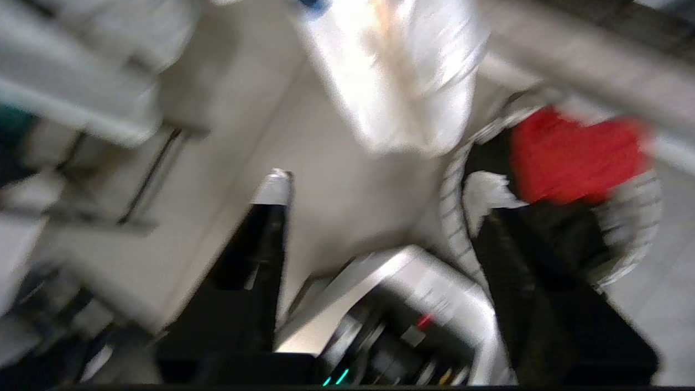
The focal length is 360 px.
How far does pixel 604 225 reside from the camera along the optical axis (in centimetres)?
66.2

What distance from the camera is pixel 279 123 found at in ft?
4.175

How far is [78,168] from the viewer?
1.447m

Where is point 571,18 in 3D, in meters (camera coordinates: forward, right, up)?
(0.717, 0.459, 0.362)

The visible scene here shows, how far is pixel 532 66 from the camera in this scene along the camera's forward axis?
784 mm

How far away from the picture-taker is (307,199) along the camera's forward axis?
1.220m

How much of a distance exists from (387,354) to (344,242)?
0.408 meters

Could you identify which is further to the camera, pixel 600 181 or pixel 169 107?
pixel 169 107

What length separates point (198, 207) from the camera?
4.435 feet

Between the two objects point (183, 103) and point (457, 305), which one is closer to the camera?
point (457, 305)

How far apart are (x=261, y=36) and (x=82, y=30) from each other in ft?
2.323

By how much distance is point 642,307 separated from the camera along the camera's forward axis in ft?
2.974

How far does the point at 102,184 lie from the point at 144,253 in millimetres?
356

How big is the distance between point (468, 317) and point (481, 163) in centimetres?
34.1

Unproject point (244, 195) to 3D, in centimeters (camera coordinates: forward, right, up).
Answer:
(129.2, -37.0, 0.1)

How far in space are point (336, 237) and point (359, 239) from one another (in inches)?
3.05

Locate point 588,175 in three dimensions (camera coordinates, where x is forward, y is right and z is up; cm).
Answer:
(62.7, 42.8, 3.7)

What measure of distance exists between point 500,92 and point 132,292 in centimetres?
152.9

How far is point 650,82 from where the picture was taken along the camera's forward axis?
2.248 feet

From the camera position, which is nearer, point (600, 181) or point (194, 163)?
point (600, 181)

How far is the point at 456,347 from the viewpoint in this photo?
79.8cm
